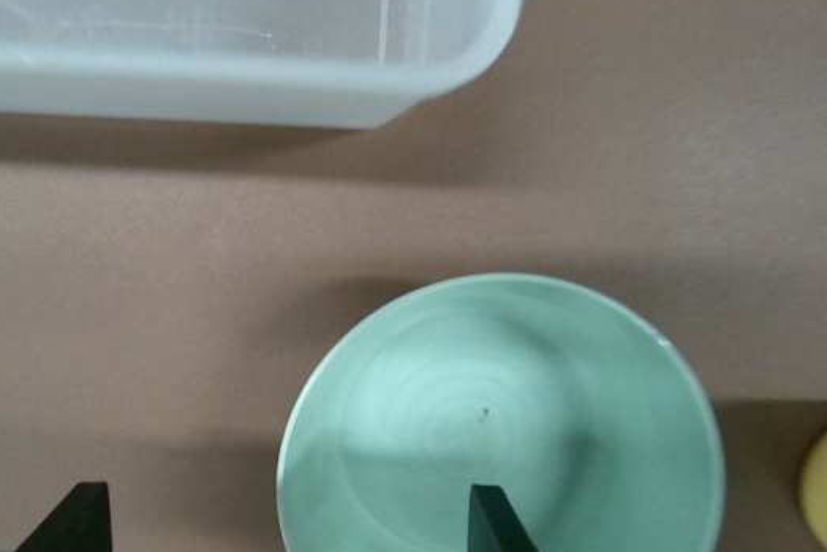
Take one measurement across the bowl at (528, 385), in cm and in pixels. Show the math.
Real size ≈ 12.2 cm
Edge pixels: (279, 505), (710, 412)
Size in the image = √((710 - 279)² + (505 - 412)²) = 441 px
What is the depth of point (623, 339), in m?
0.17
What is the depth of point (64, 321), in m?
0.21
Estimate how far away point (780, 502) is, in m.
0.21
